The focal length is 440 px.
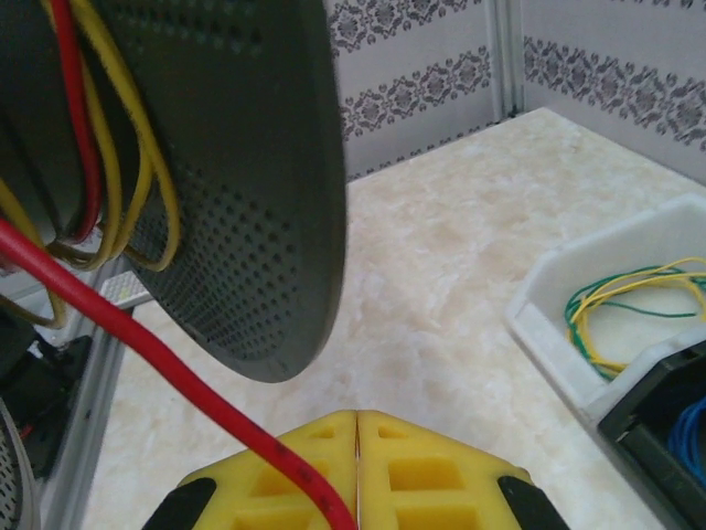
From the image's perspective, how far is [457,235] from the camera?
0.531 m

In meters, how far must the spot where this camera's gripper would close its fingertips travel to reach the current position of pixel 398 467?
0.024

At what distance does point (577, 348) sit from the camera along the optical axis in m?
0.346

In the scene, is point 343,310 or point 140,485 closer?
point 140,485

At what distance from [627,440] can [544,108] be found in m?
0.583

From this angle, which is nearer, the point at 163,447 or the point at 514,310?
the point at 514,310

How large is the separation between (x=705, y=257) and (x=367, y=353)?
0.999 feet

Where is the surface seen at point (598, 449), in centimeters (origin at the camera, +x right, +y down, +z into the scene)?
(17.7, 13.0, 30.9)

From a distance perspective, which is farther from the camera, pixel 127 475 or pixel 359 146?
pixel 359 146

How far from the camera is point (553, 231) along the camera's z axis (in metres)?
0.489

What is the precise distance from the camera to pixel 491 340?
0.405 m

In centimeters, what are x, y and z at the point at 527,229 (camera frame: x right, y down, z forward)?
(20.3, -4.7, 50.2)

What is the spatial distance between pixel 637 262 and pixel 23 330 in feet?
1.975

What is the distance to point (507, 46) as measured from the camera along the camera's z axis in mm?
701

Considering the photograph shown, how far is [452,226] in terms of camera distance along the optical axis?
1.791ft

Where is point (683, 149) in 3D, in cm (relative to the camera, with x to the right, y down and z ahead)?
(37.0, -13.5, 48.1)

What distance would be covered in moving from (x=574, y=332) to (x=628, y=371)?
0.072m

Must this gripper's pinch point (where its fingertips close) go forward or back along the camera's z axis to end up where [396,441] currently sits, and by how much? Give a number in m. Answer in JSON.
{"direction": "back", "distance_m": 0.018}

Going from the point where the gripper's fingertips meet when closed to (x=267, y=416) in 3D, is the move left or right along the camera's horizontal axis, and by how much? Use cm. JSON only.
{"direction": "left", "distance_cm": 8.3}

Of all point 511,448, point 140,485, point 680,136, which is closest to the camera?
point 511,448

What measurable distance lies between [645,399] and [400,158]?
0.609 m

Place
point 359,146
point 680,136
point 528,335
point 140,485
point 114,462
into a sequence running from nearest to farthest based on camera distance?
point 528,335 → point 140,485 → point 114,462 → point 680,136 → point 359,146

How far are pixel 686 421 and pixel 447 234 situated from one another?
31.1cm

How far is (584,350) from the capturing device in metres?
0.339

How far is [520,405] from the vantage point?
35.0cm

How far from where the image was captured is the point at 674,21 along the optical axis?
43.8cm

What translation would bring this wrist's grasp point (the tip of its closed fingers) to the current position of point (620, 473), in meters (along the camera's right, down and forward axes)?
(0.183, 0.104, 0.201)
